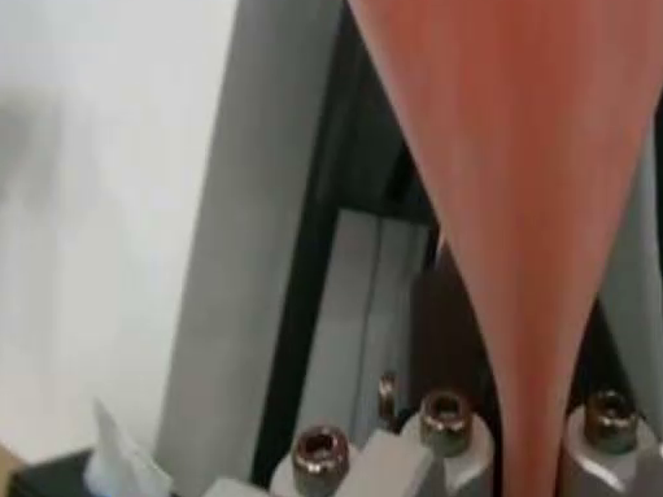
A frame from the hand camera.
(1) I'd like the distance from the camera to the spot at (143, 358).
A) 870 mm B) 413 mm
Solution: A) 870 mm
(2) Compute the depth of the spot at (217, 27) in camera coordinates.
A) 820 mm B) 1470 mm C) 256 mm D) 458 mm
Solution: A) 820 mm
(3) How far away from the viewer does the spot at (267, 336) sit?
A) 6347 mm B) 1842 mm C) 3419 mm D) 992 mm
Solution: D) 992 mm
(4) Compare the spot at (62, 61) with the spot at (662, 254): which one is closer to the camera?
A) the spot at (662, 254) B) the spot at (62, 61)
Solution: B) the spot at (62, 61)
